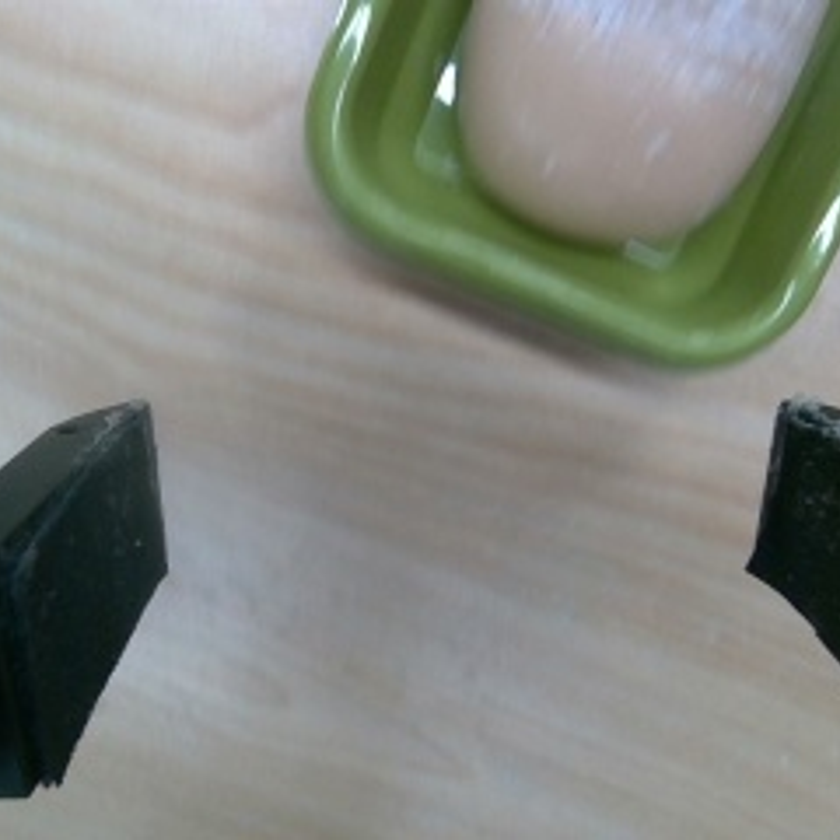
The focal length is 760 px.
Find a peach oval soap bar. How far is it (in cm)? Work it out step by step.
Pixel: (624, 96)
Edge pixels: (463, 122), (775, 122)
Size in pixels = 775 - 463 = 312 px
True size ≈ 5.2 cm
Distance = focal length × true size / size in pixels = 760 × 5.2 / 312 = 12.7 cm
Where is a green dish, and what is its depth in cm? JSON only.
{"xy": [684, 302], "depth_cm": 14.8}
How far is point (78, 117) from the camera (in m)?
0.157
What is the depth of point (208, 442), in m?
0.174
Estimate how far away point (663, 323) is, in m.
0.140
